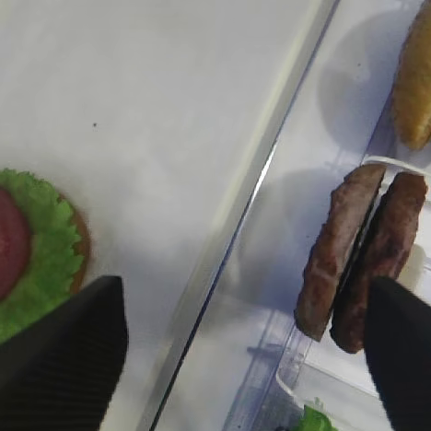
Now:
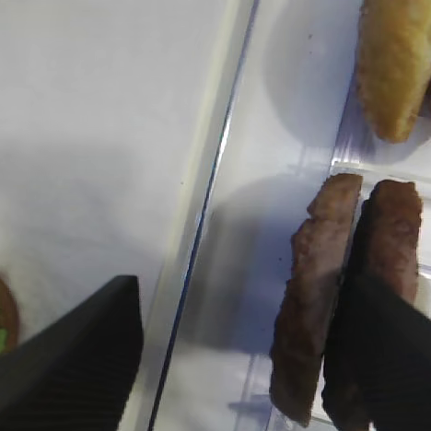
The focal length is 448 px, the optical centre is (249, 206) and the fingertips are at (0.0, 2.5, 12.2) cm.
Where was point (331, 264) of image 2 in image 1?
[358, 211]
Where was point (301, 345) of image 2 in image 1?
[328, 266]
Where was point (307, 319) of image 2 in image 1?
[335, 246]
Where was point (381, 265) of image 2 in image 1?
[392, 220]
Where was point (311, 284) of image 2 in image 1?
[342, 222]
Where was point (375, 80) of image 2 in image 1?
[406, 95]
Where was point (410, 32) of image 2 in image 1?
out of view
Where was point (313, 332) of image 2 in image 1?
[338, 256]
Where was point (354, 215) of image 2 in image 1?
[377, 190]
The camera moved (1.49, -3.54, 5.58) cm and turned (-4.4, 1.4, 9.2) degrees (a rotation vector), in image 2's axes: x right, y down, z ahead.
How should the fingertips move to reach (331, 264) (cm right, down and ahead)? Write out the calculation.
Match in image 1: (358, 211)
Lens distortion: small
Corrected for the turn = (358, 211) rotated by (4.4, -1.4, -9.2) degrees = (344, 160)
Disparity in y = 160 - 264 = -104 px
Pixels from centre = 160 - 206 = -46 px
Depth = (focal length * move down - pixels from centre * move ahead) / disparity = (448 * (-3.54) - (-46) * 5.58) / (-104) = (-1585.92 - (-256.68)) / (-104) = -1329.24 / (-104) = 12.8 cm
Right of the camera = (x - centre x) * depth / focal length = (331 - 249) * 12.8 / 448 = 2.3 cm
Down from the camera = (y - centre y) * depth / focal length = (264 - 206) * 12.8 / 448 = 1.7 cm
From the fingertips = (right, down, depth) - fingertips = (2.3, 1.7, 12.8) - (0.0, 2.5, 12.2) = (2.3, -0.8, 0.6) cm
Between the fingers? maybe
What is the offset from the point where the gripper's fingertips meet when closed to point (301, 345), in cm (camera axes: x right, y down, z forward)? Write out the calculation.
Match in image 1: (328, 266)
Lens distortion: small
Corrected for the turn = (328, 266) rotated by (4.4, -1.4, -9.2) degrees = (322, 219)
Disparity in y = 219 - 345 = -126 px
Pixels from centre = 219 - 206 = 13 px
Depth = (focal length * move down - pixels from centre * move ahead) / disparity = (448 * (-3.54) - 13 * 5.58) / (-126) = (-1585.92 - 72.54) / (-126) = -1658.46 / (-126) = 13.2 cm
Right of the camera = (x - centre x) * depth / focal length = (301 - 249) * 13.2 / 448 = 1.5 cm
Down from the camera = (y - centre y) * depth / focal length = (345 - 206) * 13.2 / 448 = 4.1 cm
From the fingertips = (right, down, depth) - fingertips = (1.5, 4.1, 13.2) - (0.0, 2.5, 12.2) = (1.5, 1.6, 1.0) cm
Between the fingers? no
